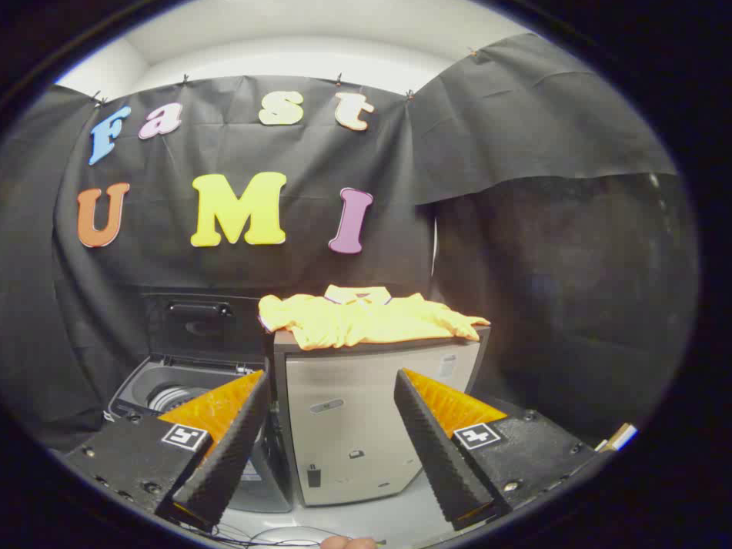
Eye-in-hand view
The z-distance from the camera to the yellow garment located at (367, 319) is 437 millimetres.
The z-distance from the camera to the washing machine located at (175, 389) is 458 millimetres.
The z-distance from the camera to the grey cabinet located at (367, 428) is 360 millimetres.
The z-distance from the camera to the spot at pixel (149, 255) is 671 millimetres.
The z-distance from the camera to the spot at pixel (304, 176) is 839 millimetres.
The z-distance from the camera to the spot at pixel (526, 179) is 597 millimetres.
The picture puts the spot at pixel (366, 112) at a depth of 877 millimetres.
